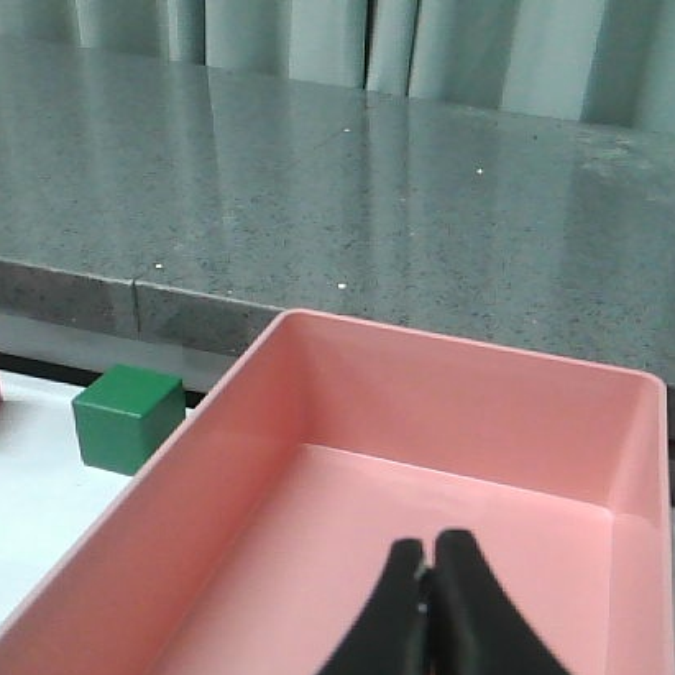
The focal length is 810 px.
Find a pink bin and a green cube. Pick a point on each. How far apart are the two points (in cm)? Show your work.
Pink bin: pixel (350, 436), depth ≈ 54.4 cm
Green cube: pixel (130, 409), depth ≈ 49.6 cm
Offset across the image ≈ 13.1 cm
Depth offset = 54.4 - 49.6 = 4.8 cm
Total distance = √(offset across the image² + depth offset²) = √(13.1² + 4.8²) = 14.0 cm
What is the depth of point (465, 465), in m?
0.536
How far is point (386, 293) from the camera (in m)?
0.562
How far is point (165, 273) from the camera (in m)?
0.554
